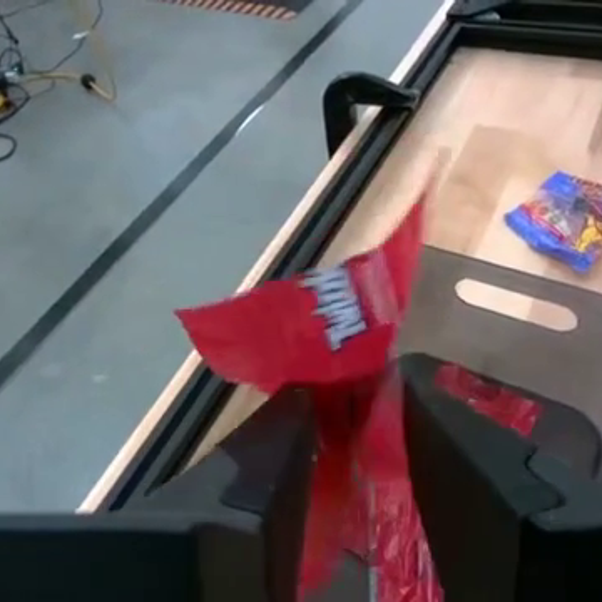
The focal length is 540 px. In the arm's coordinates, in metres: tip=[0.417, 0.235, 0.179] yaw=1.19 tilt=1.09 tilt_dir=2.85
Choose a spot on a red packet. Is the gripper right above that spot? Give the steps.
Red packet: at (313, 318)
Going straight down, the gripper lands at: (359, 400)
Gap right in the image ≈ -0.006 m
Gap up in the image ≈ 0.004 m
Image right, in the arm's axes = (cos(yaw), sin(yaw)) = (cos(1.19), sin(1.19)) = (0.372, 0.928)
Image up, in the arm's axes = (-sin(yaw), cos(yaw)) = (-0.928, 0.372)
Move = gap right × image right + gap up × image up = -0.006 × (0.372, 0.928) + 0.004 × (-0.928, 0.372) = (-0.006, -0.004) m
New position = tip + move = (0.417, 0.235) + (-0.006, -0.004) = (0.411, 0.231) m
Length of the move = √((-0.006)² + (-0.004)²) = 0.007 m
Lined up (within 0.02 m)? 0.007 < 0.02, so yes
